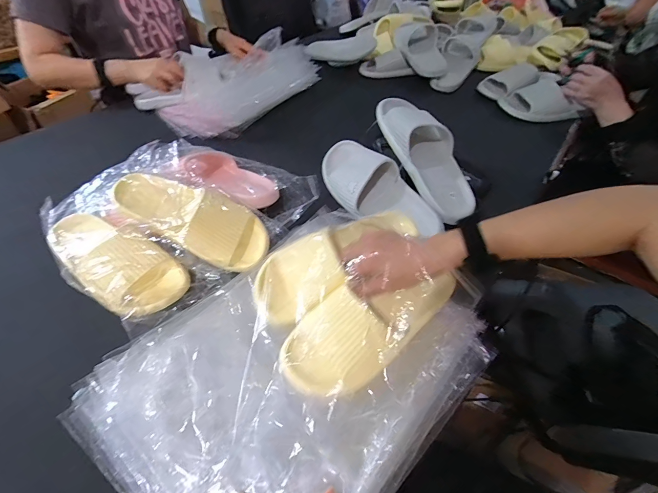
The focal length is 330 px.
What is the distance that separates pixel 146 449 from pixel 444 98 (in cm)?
109.7

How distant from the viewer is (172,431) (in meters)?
0.344

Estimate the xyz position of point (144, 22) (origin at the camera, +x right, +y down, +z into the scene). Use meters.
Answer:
(-0.526, -0.640, 0.940)

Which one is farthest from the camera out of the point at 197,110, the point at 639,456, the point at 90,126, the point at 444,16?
the point at 444,16

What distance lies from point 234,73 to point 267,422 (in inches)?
34.38

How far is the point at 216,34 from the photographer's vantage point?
1.089 m

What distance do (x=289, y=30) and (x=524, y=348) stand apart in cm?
193.4

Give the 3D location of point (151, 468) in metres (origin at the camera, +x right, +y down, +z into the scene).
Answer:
(-0.177, 0.221, 0.327)

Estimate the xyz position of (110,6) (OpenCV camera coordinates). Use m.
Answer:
(-0.586, -0.644, 0.882)

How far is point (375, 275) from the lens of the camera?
37.9 cm

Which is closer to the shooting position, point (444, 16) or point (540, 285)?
point (540, 285)

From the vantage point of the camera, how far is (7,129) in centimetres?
173.6

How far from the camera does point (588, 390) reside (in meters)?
0.665

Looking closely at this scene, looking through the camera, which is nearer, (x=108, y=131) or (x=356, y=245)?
(x=356, y=245)

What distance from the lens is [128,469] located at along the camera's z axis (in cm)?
32.3

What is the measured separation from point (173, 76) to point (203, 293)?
661mm

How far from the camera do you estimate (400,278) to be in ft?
1.218

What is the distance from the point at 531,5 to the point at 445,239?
1.852 meters

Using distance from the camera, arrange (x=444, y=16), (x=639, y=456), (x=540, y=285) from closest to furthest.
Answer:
(x=639, y=456) → (x=540, y=285) → (x=444, y=16)

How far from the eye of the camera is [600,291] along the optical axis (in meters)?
0.833

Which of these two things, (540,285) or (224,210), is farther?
(540,285)

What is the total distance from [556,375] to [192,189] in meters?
0.808

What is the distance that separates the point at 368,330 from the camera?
1.206ft
